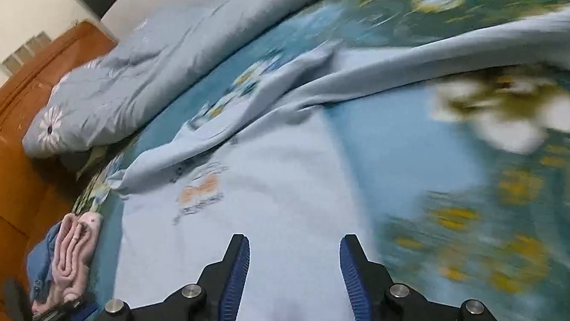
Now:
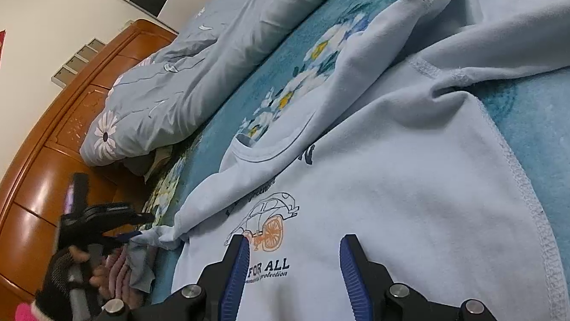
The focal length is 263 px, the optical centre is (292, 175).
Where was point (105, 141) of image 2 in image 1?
[50, 134]
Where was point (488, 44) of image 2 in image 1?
[331, 84]
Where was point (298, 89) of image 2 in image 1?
[227, 104]
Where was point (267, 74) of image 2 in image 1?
[203, 91]
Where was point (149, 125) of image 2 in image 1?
[94, 123]
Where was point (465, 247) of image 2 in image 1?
[307, 166]
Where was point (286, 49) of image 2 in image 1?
[220, 73]
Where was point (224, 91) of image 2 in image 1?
[164, 100]
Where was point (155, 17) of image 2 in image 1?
[98, 20]
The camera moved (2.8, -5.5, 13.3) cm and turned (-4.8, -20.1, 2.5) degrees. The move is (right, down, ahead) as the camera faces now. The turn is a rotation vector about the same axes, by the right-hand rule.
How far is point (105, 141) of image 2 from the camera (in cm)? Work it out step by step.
Same point in image 1: (50, 134)
Lens distortion: too large to triangulate
Depth ≈ 66.7 cm
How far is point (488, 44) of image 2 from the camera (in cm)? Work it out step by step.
Same point in image 1: (331, 84)
Lens distortion: too large to triangulate
Depth ≈ 8.7 cm
